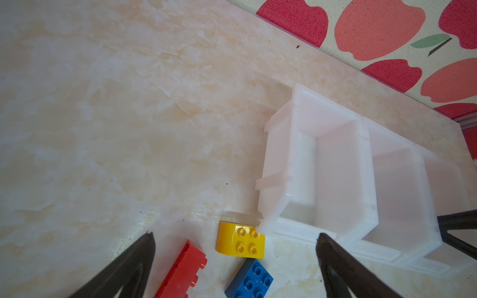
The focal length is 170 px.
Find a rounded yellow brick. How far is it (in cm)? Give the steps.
Position in the image: (240, 241)
Endpoints: (217, 237), (264, 244)
Size in the image = √((264 - 217)² + (244 - 237)²) = 48 px
True size ≈ 6.0 cm
Distance from the camera = focal length · true size / size in the image = 170 · 6.0 / 48 = 21.2 cm
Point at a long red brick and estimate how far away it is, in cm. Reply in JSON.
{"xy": [184, 271], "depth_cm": 16.3}
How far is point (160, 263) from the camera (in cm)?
18.3
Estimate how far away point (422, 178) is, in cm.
25.6
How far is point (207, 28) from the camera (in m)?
0.303
